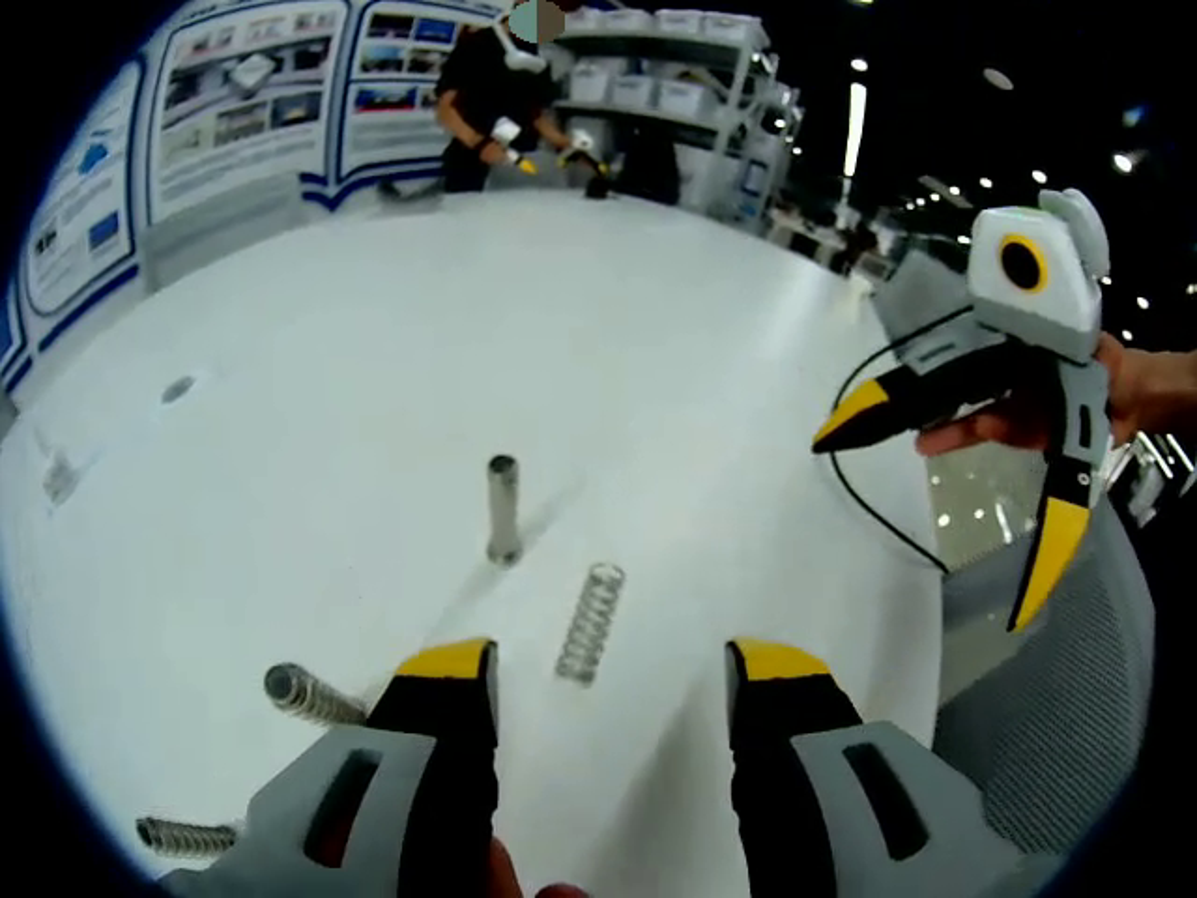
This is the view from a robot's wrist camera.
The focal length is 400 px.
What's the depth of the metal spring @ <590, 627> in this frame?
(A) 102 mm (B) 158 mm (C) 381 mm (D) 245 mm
B
